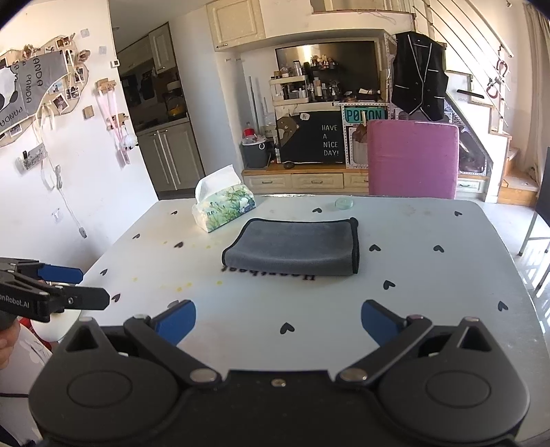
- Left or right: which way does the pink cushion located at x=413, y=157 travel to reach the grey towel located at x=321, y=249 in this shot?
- Left.
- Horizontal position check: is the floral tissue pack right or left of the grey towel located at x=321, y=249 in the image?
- Left.
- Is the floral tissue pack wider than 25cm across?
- Nope.
